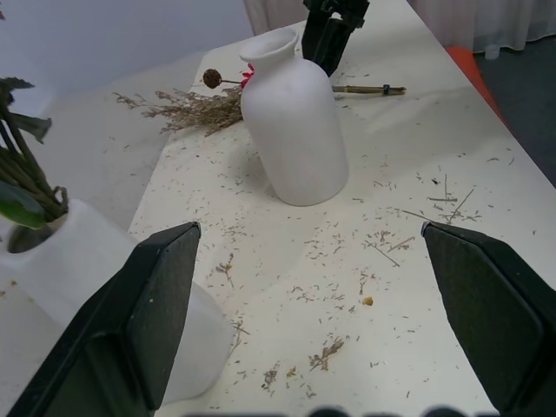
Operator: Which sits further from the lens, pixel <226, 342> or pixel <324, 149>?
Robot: pixel <324, 149>
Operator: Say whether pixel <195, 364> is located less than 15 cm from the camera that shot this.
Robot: no
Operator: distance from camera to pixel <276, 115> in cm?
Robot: 24.7 cm
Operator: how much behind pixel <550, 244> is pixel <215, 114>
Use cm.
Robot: 24.5 cm
